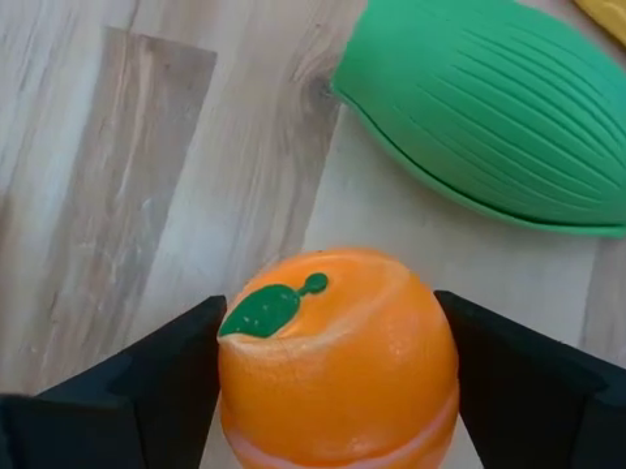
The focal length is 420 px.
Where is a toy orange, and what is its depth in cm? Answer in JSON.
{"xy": [341, 358], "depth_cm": 7.5}
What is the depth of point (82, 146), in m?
0.14
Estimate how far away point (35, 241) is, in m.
0.13
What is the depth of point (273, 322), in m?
0.08
